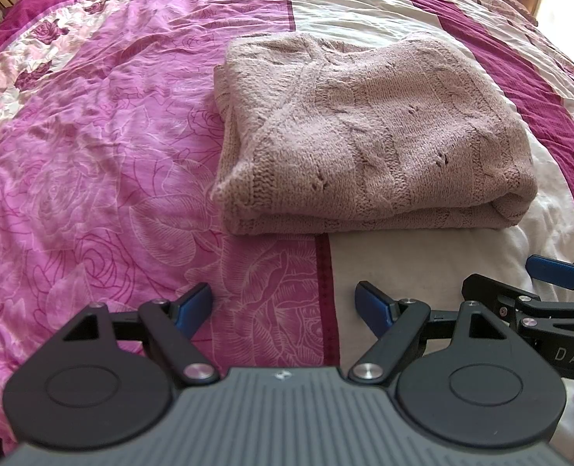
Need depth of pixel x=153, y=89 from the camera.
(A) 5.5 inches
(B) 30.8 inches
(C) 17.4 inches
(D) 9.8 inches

D

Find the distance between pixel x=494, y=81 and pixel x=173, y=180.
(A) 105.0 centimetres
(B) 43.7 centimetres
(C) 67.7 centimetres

B

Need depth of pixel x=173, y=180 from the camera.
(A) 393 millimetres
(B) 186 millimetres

B

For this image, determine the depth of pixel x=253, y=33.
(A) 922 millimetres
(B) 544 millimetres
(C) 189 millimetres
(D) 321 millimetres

D

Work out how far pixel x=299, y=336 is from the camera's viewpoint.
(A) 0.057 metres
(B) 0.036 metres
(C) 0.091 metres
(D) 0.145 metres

D

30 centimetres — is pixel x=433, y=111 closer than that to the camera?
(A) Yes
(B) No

A

